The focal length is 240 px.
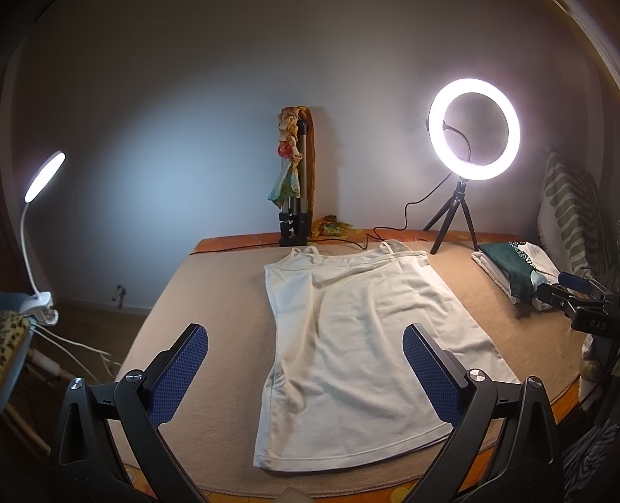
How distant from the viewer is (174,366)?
0.073 m

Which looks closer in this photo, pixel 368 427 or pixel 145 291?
pixel 368 427

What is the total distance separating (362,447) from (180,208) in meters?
0.644

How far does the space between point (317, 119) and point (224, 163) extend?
24.0 centimetres

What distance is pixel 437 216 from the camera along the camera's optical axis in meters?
0.563

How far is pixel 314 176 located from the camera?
1.654 feet

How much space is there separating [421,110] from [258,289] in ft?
1.782

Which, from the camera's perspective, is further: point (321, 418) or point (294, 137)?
point (294, 137)

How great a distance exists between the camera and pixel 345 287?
40.6cm

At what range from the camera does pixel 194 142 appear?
484mm

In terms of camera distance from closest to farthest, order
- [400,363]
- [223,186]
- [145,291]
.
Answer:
1. [400,363]
2. [223,186]
3. [145,291]

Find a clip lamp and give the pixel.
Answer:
[45,177]

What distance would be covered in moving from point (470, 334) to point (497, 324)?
0.270 ft

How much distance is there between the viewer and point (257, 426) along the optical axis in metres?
0.207

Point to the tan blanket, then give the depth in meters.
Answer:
(217, 302), 0.387 meters

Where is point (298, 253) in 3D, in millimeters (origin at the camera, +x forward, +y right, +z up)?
(494, -13, 4)

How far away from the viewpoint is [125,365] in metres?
0.256

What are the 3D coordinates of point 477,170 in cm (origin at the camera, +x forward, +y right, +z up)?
(41.0, 39.4, 19.3)

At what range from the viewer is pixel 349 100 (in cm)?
44.3
